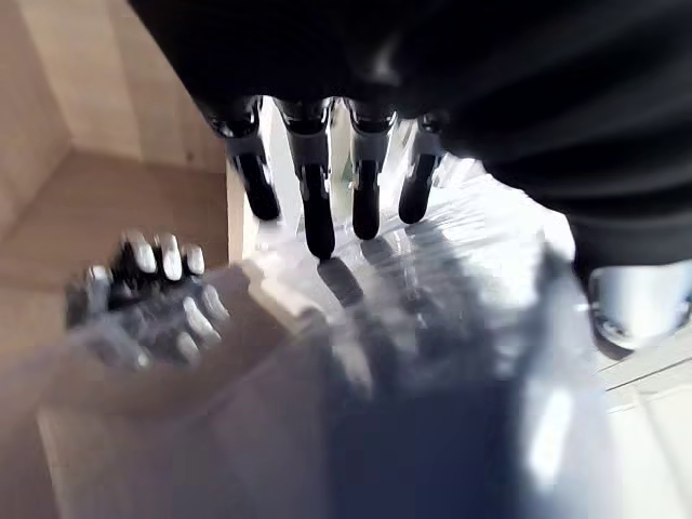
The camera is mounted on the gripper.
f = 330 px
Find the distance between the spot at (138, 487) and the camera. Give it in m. 0.065
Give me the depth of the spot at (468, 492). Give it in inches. 2.9
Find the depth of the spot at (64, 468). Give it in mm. 57
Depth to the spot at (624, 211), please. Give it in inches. 4.0
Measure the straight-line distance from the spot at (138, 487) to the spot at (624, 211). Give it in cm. 14.3
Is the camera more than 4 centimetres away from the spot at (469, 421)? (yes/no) yes
